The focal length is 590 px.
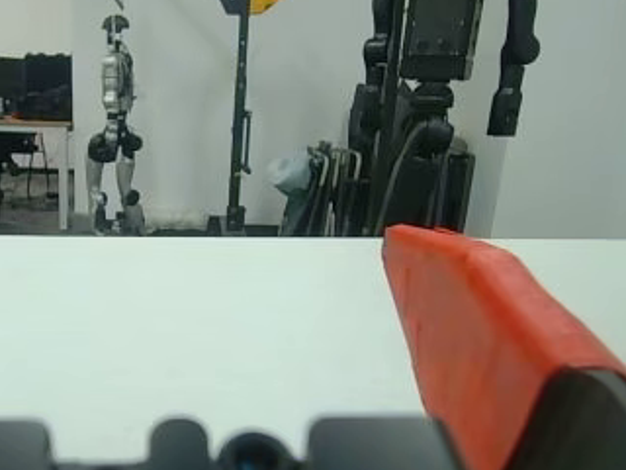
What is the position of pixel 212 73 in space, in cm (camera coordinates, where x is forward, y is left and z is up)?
(301.7, 50.7, 81.3)

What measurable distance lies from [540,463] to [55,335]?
339mm

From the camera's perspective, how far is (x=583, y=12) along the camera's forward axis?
283.5 cm

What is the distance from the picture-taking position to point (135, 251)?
0.588 metres

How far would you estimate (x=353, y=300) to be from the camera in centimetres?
50.8

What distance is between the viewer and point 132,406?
0.932 feet

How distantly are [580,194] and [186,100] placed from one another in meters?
1.877

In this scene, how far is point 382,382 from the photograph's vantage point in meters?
0.352

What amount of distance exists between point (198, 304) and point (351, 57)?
2829 mm

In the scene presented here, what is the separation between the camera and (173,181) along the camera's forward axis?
310.0cm

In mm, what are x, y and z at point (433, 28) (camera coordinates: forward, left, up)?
(1841, -323, 576)

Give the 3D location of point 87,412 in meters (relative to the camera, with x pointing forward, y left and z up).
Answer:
(0.272, 0.110, -0.088)

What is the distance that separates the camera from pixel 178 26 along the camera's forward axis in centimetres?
295.6

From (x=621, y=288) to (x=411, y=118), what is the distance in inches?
59.78

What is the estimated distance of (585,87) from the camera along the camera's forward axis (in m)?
2.901

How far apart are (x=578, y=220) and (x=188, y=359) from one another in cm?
294.9

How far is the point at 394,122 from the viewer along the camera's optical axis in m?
2.143
